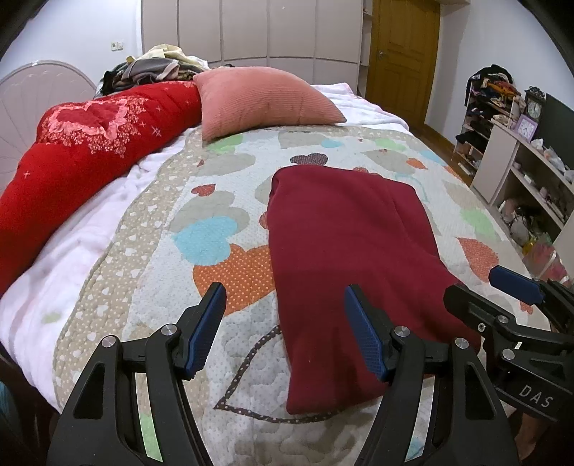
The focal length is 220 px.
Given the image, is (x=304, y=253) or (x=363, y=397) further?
(x=304, y=253)

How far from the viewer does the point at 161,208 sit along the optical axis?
1.074 ft

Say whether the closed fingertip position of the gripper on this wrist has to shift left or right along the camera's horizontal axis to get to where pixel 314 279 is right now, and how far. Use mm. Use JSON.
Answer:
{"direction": "right", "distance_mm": 25}

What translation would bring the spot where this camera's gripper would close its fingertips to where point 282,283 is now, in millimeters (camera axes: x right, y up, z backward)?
(-1, -7, -56)

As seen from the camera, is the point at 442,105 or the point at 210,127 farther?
the point at 442,105

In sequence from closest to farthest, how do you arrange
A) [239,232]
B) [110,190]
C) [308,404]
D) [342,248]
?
[308,404]
[342,248]
[239,232]
[110,190]

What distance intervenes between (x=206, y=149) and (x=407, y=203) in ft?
1.458

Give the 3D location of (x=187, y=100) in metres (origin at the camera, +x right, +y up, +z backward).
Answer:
(-0.310, 0.434, -0.568)

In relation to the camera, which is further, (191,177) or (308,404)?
(191,177)

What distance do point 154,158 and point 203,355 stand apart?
53.9 cm

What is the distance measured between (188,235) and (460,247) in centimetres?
40.4

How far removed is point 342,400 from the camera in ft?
0.383

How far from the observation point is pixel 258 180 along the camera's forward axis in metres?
0.381

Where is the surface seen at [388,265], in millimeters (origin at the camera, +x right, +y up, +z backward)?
(95, -28, -184)

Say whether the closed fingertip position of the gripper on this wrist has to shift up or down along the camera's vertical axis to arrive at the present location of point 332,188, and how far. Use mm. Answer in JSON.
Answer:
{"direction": "up", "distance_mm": 88}

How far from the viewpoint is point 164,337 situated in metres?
0.069

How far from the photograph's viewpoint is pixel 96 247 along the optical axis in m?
0.259

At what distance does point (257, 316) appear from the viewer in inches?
8.04

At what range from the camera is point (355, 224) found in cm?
21.4

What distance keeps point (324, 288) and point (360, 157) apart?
0.370 m

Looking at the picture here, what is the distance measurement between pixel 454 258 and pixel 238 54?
7.256ft

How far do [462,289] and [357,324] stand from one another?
0.244 ft

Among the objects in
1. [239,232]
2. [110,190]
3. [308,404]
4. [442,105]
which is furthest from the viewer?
[442,105]

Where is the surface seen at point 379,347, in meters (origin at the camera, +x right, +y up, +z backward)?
(0.035, -0.042, -0.069)

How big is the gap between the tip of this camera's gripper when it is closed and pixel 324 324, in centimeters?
5.1

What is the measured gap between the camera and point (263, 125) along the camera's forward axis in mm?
548

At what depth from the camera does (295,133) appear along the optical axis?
52.9 cm
